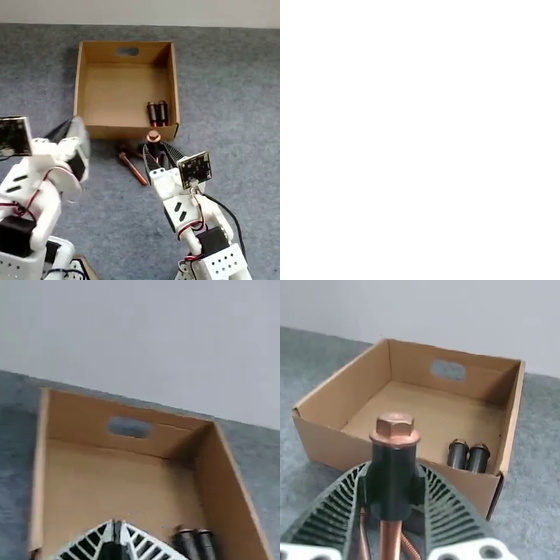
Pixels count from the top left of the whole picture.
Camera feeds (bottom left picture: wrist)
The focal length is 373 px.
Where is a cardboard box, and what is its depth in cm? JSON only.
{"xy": [234, 499], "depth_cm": 34.4}
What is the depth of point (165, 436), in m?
0.419
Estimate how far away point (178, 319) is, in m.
0.446
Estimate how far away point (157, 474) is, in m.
0.424
